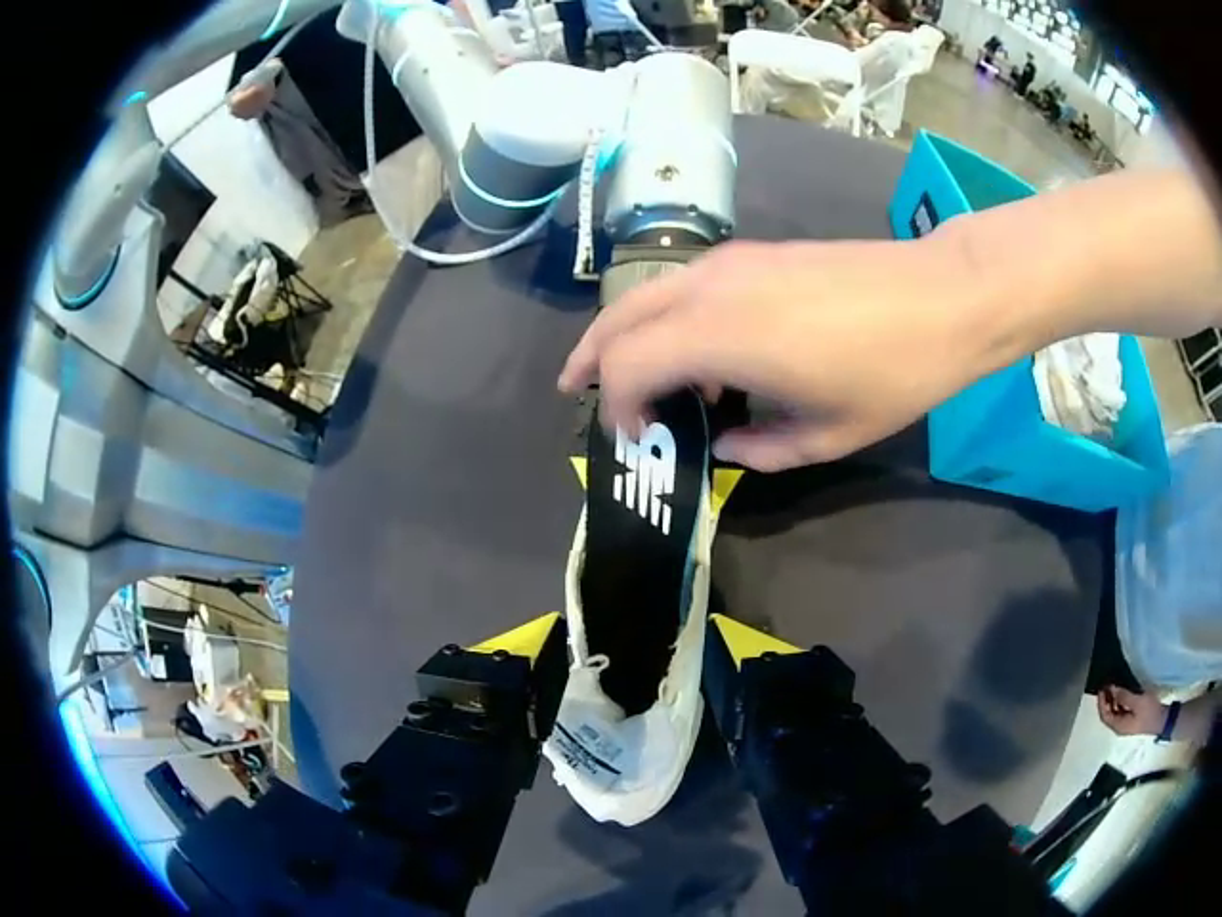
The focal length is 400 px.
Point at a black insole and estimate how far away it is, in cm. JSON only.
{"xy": [642, 507], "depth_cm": 19.8}
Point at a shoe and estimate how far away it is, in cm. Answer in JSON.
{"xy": [642, 682], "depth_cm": 19.5}
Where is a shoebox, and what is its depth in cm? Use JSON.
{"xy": [982, 425], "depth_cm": 21.4}
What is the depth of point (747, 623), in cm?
28.0
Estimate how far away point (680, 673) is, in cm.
18.8
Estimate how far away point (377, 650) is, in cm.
30.4
